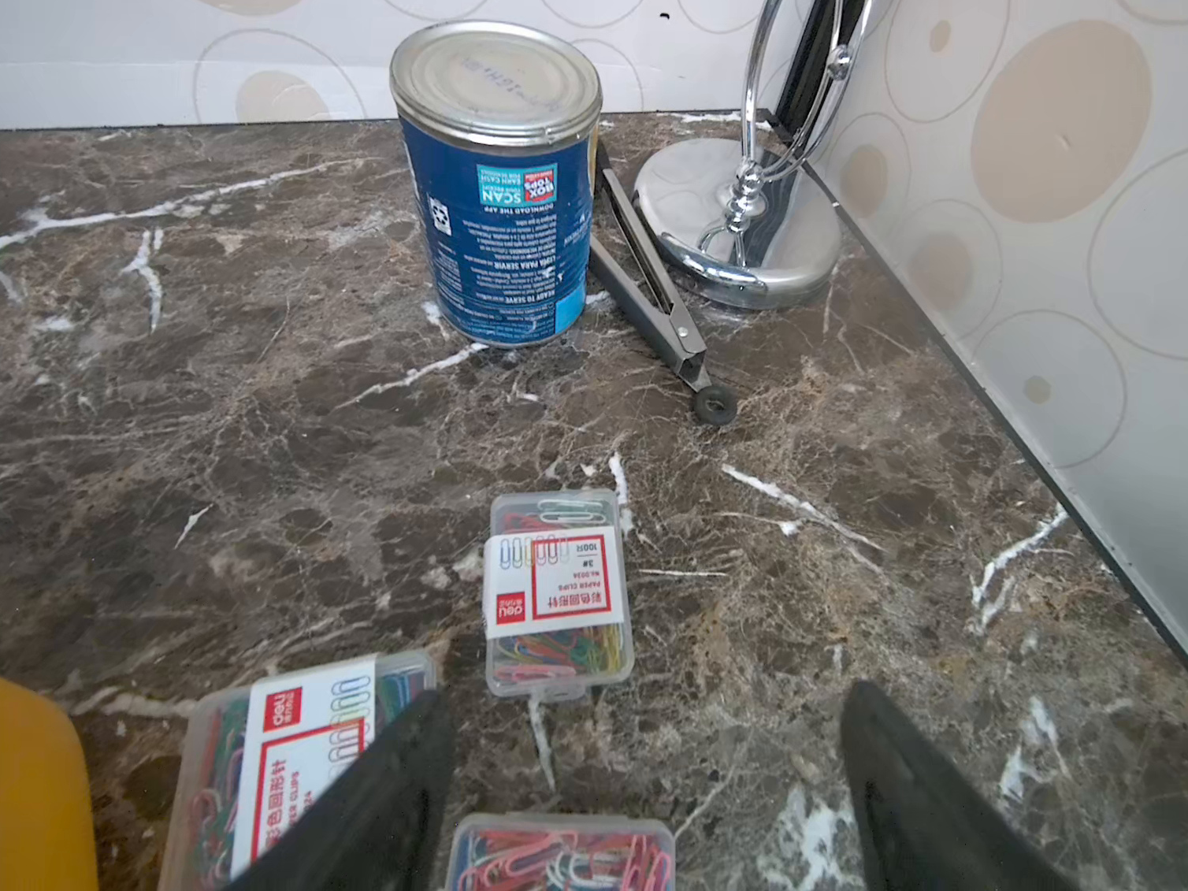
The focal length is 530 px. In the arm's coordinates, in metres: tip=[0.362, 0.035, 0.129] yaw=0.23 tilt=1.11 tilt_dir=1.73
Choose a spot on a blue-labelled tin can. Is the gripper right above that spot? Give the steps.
Blue-labelled tin can: at (495, 88)
Going straight down, the gripper lands at: (603, 779)
Error right in the picture ≈ -0.064 m
Error up in the picture ≈ 0.208 m
Picture right, in the arm's axes = (cos(yaw), sin(yaw)) = (cos(0.23), sin(0.23)) = (0.974, 0.228)
Picture up, in the arm's axes = (-sin(yaw), cos(yaw)) = (-0.228, 0.974)
Move = error right × picture right + error up × picture up = -0.064 × (0.974, 0.228) + 0.208 × (-0.228, 0.974) = (-0.110, 0.188) m
Goal = tip + move = (0.362, 0.035) + (-0.110, 0.188) = (0.252, 0.223) m
Distance to move = √((-0.110)² + 0.188²) = 0.218 m
Lined up (within 0.02 m)? 0.218 ≥ 0.02, so no
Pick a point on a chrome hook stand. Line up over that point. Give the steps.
Chrome hook stand: at (741, 219)
Going straight down, the gripper lands at: (603, 779)
Error right in the picture ≈ 0.071 m
Error up in the picture ≈ 0.286 m
Picture right, in the arm's axes = (cos(yaw), sin(yaw)) = (cos(0.23), sin(0.23)) = (0.974, 0.228)
Picture up, in the arm's axes = (-sin(yaw), cos(yaw)) = (-0.228, 0.974)
Move = error right × picture right + error up × picture up = 0.071 × (0.974, 0.228) + 0.286 × (-0.228, 0.974) = (0.004, 0.295) m
Goal = tip + move = (0.362, 0.035) + (0.004, 0.295) = (0.366, 0.330) m
Distance to move = √(0.004² + 0.295²) = 0.295 m
Lined up before moving (within 0.02 m)? 0.295 ≥ 0.02, so no
